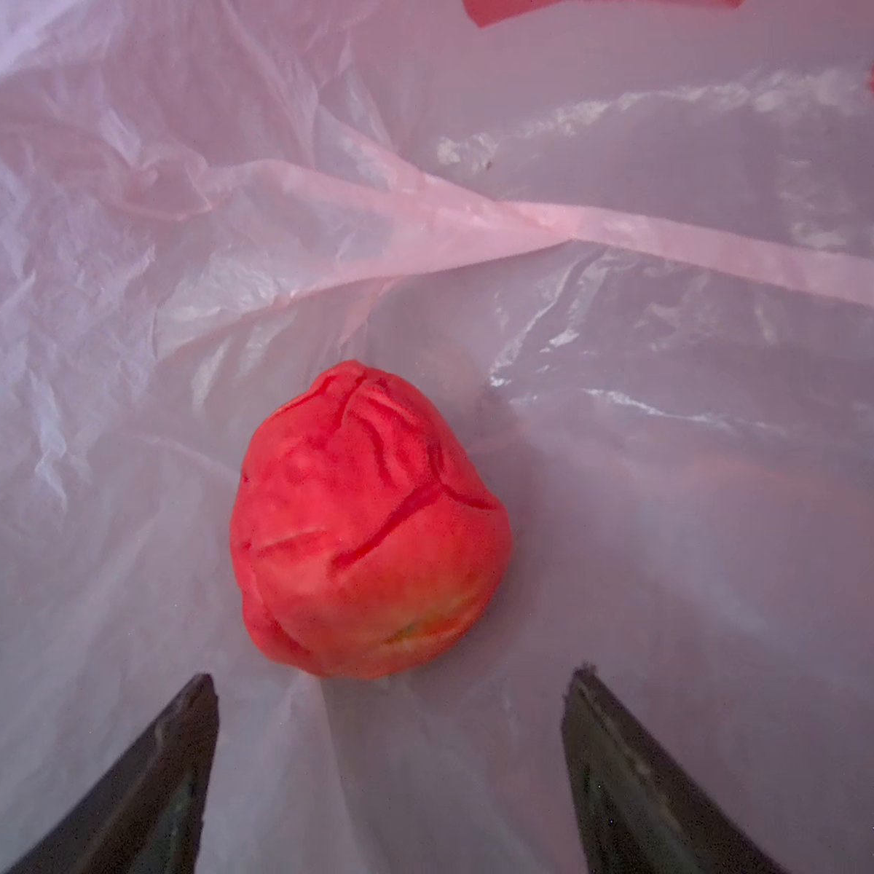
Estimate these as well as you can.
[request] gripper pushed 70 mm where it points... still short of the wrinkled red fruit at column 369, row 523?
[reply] No
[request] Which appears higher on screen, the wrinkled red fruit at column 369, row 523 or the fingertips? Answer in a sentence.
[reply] The wrinkled red fruit at column 369, row 523 is higher in the photo.
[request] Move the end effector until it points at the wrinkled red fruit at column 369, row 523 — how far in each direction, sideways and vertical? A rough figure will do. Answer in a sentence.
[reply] Shift 2 mm to the left and 15 mm up.
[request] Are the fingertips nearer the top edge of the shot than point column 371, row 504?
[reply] No.
